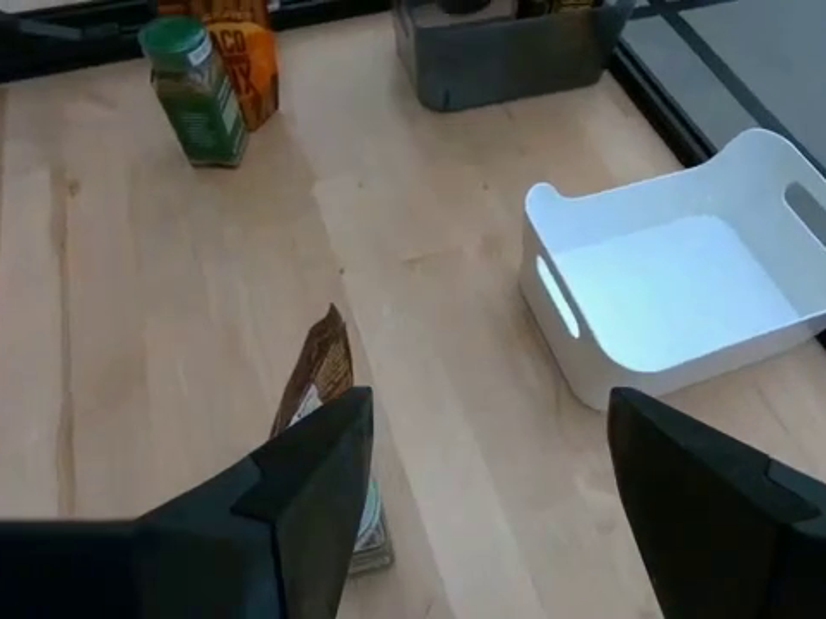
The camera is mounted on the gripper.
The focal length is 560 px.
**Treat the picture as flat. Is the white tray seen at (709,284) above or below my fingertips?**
Above.

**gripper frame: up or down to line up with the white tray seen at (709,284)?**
Down.

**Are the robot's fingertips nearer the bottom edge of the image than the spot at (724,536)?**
No.

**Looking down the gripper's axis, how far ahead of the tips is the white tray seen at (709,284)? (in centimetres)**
28.8 centimetres.

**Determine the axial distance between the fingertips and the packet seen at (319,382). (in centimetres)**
13.2 centimetres.

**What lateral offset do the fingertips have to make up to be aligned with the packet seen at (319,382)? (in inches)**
2.6 inches to the left.

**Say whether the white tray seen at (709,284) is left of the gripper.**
No.

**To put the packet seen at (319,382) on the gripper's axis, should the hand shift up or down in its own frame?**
Down.

